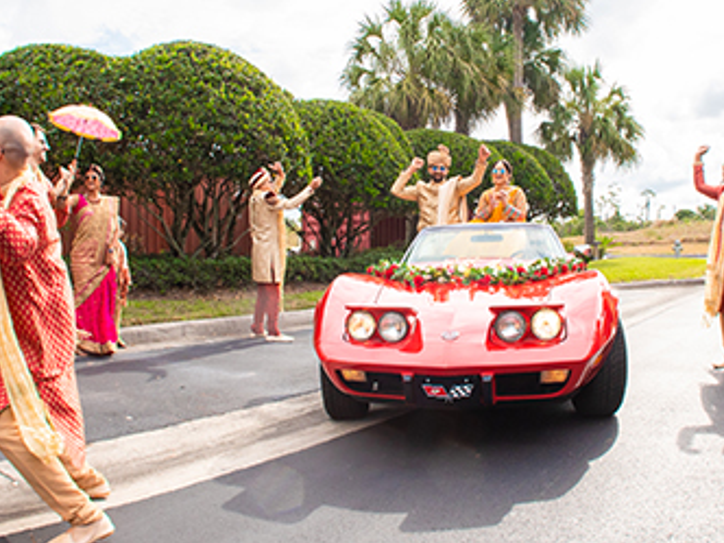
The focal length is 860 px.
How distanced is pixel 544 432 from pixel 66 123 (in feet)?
16.9

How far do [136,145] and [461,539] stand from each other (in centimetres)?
1010

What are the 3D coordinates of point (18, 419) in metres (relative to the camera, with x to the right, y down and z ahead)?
(-1.31, 0.56, 3.55)

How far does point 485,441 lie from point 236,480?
145cm

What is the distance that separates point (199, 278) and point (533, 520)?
380 inches

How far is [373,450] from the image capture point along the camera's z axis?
4.97 metres

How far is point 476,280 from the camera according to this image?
517 centimetres

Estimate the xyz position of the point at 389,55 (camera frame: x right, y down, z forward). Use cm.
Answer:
(100, -740, 2883)

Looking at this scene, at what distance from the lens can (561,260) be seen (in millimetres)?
5814

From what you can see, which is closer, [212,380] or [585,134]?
[212,380]

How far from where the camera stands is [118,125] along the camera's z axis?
495 inches

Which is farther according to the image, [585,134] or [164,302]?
[585,134]

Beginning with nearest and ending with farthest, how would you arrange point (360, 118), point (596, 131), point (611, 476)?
point (611, 476), point (360, 118), point (596, 131)

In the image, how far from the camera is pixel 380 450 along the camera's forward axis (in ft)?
16.3

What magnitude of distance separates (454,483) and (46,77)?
1057 cm

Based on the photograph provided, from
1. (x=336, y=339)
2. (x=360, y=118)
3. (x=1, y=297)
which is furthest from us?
(x=360, y=118)

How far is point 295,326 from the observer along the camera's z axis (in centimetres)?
1094

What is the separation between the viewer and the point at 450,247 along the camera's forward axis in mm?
6328

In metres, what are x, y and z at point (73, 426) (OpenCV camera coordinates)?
(-1.16, 0.62, 3.73)

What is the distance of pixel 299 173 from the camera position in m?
13.7

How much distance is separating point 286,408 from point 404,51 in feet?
79.6

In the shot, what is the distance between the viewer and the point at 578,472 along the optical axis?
440 centimetres

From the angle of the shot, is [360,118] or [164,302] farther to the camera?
[360,118]
